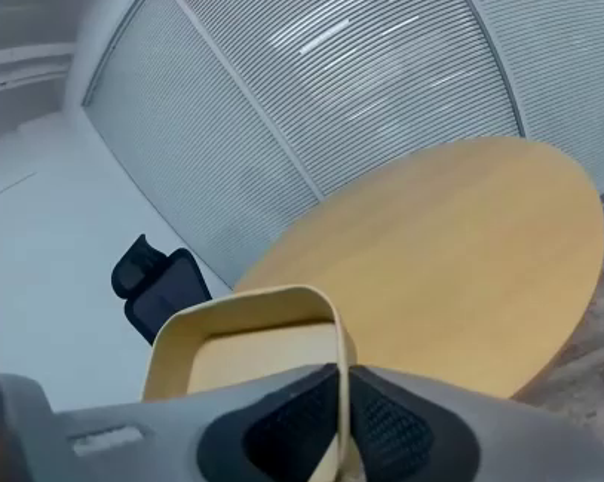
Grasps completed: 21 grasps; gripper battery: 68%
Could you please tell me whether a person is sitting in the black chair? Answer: No, the black chair is empty.
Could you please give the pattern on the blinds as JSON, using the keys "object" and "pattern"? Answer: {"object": "blinds", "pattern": "thin parallel stripes"}
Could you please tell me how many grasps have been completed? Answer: 21 grasps
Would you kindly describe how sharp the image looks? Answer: Somewhat soft and slightly blurry.
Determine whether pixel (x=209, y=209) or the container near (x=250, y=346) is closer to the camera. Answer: container near (x=250, y=346)
